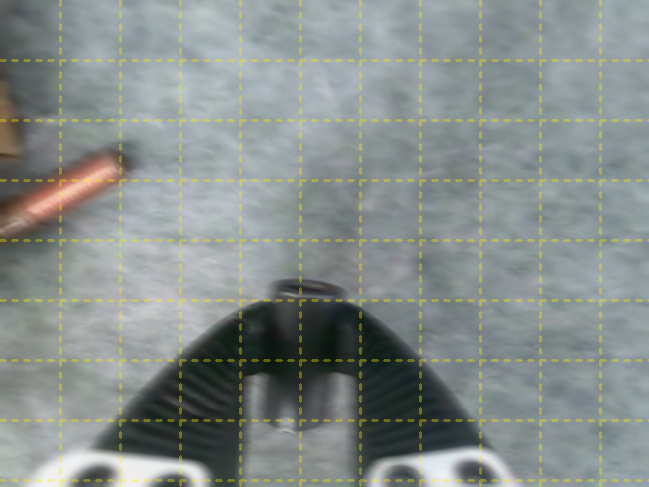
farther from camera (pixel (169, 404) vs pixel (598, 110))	pixel (598, 110)
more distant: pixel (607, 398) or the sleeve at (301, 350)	pixel (607, 398)
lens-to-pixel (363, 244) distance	13.9 cm
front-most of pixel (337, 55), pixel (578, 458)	pixel (337, 55)
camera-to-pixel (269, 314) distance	12.1 cm
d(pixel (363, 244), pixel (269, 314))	3.6 cm
